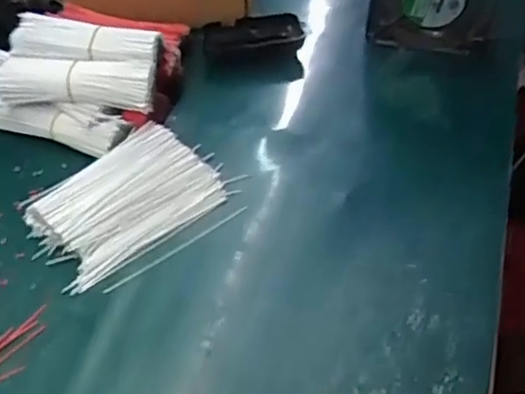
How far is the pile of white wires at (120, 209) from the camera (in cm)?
54.1
